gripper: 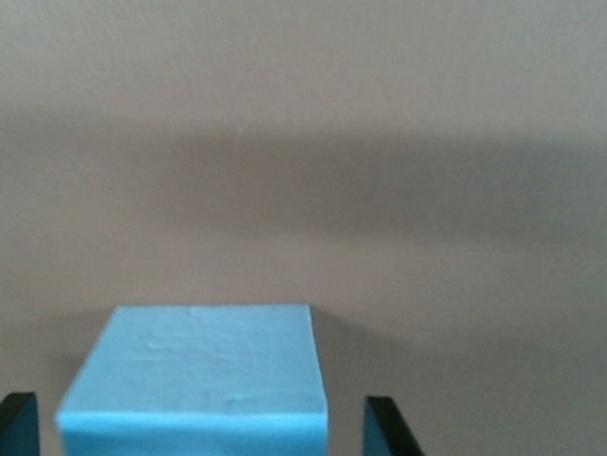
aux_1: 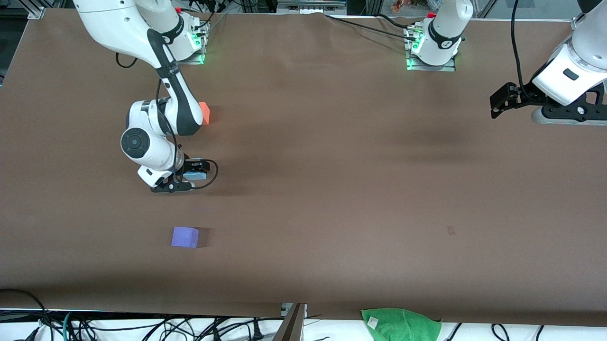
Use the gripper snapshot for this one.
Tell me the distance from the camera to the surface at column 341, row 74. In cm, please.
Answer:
Approximately 16.5 centimetres.
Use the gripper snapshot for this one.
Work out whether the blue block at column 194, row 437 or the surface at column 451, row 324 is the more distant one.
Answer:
The surface at column 451, row 324.
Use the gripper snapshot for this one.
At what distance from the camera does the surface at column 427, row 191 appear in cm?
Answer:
Approximately 17.6 centimetres.
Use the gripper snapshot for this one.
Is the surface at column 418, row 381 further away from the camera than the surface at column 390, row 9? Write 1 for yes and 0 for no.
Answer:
1
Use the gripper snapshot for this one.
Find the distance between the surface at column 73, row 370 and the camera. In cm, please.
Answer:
Approximately 18.4 centimetres.
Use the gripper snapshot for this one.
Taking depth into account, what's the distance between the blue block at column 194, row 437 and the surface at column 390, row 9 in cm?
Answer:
Approximately 12.4 centimetres.
